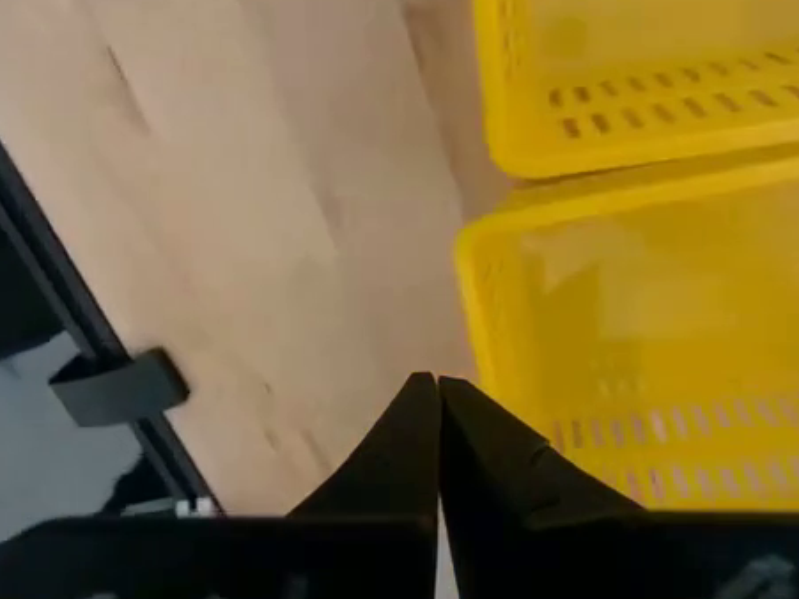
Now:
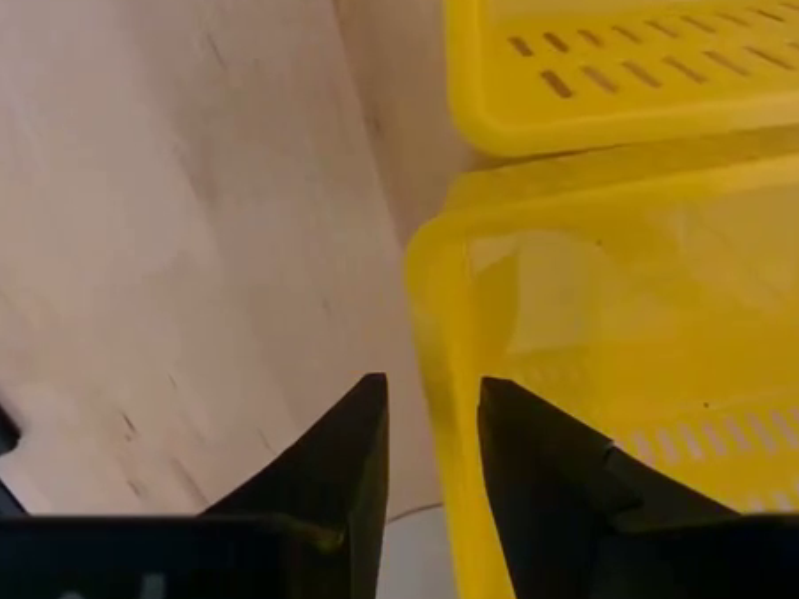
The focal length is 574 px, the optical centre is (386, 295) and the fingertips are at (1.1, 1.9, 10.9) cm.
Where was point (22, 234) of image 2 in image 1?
[201, 240]
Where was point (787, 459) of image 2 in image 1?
out of view
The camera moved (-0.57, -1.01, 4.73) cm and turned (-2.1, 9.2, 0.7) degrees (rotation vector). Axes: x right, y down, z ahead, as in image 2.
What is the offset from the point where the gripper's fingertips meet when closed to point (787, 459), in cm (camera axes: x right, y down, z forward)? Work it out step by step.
In image 1: out of view, so can't triangulate
Depth by eye ≈ 16.7 cm
Right of the camera ≈ 11.8 cm
Down from the camera ≈ 4.9 cm
Offset = (right, down, depth) − fingertips = (11.8, 4.9, 16.7) − (1.1, 1.9, 10.9) = (10.7, 3.0, 5.8) cm
Between the fingers? no
